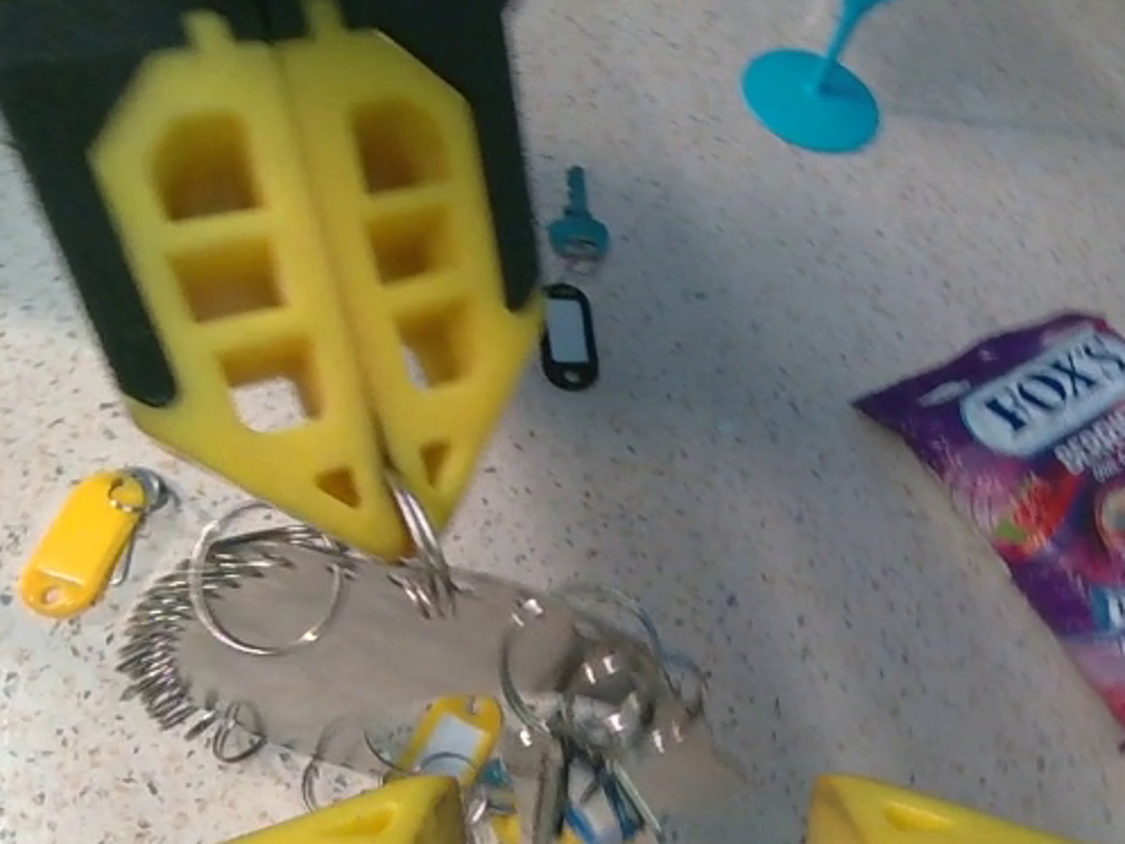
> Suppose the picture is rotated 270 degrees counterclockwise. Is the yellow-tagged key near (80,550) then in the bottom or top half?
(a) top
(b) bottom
(a) top
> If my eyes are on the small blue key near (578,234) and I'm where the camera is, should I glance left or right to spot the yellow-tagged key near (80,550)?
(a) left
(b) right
(a) left
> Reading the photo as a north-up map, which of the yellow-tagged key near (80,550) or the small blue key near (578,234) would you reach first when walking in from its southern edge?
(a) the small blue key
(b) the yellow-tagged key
(b) the yellow-tagged key
